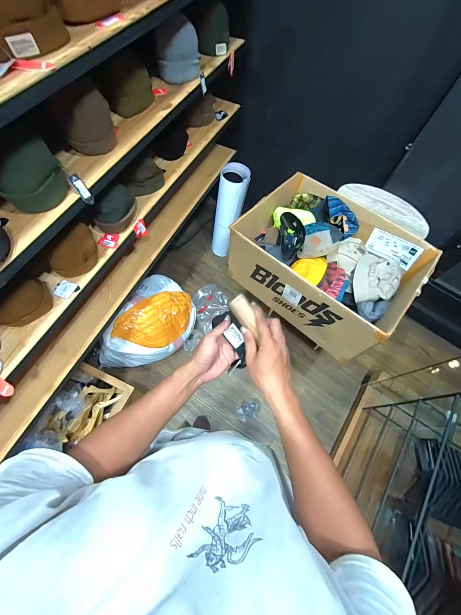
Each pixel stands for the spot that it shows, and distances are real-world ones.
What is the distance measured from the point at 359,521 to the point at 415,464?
84.3 centimetres

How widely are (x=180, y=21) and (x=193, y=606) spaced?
1.263 m

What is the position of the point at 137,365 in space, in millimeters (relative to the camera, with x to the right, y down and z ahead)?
(-506, 313, 1402)

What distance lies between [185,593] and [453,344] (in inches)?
80.25

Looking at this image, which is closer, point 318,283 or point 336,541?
point 336,541

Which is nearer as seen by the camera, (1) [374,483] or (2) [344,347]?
(2) [344,347]

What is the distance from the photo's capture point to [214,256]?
1887 mm

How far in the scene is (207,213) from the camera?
6.643 ft

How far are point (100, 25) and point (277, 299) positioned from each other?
0.963 meters

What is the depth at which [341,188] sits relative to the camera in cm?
114.9

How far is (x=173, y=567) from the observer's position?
227mm

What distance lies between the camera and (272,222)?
126.0 cm

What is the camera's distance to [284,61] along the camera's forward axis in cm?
116.9

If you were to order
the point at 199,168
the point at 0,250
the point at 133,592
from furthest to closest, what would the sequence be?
1. the point at 199,168
2. the point at 0,250
3. the point at 133,592

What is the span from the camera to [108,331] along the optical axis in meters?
1.212

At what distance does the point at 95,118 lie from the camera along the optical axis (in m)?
0.651

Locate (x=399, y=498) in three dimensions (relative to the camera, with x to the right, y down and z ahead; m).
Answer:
(0.616, 0.697, 0.940)

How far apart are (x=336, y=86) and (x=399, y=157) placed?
0.424 meters

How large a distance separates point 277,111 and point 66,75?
3.720 feet

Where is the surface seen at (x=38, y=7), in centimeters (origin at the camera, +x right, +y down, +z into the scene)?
(-35.6, -55.7, 47.8)

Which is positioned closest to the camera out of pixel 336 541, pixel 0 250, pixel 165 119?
pixel 336 541

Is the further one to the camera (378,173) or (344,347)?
(378,173)

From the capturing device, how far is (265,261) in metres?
1.015
